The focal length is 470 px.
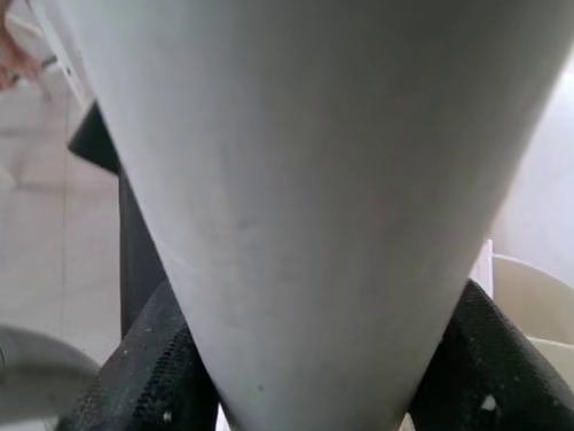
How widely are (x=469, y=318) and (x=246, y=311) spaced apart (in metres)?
0.033

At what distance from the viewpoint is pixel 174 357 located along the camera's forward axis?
0.061 meters

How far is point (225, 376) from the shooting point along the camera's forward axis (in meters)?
0.063

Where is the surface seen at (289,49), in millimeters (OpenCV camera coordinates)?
(0, -18, 50)

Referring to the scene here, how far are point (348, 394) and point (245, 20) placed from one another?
0.048m

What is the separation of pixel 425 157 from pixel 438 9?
0.053ft

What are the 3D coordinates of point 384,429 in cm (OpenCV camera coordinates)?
(1.5, 3.4, 7.4)

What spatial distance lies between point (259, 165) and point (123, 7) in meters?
0.025

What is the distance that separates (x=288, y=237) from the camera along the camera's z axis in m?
0.059

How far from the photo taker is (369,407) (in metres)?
0.066

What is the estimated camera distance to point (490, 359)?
0.206 ft

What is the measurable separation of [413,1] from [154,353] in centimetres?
5.2

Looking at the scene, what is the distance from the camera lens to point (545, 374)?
64mm

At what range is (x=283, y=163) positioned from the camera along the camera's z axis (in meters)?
0.055

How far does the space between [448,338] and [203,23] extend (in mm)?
52

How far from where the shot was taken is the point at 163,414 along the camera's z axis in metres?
0.056

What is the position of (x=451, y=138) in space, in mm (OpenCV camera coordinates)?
(20, -9, 56)

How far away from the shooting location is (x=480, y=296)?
0.076m
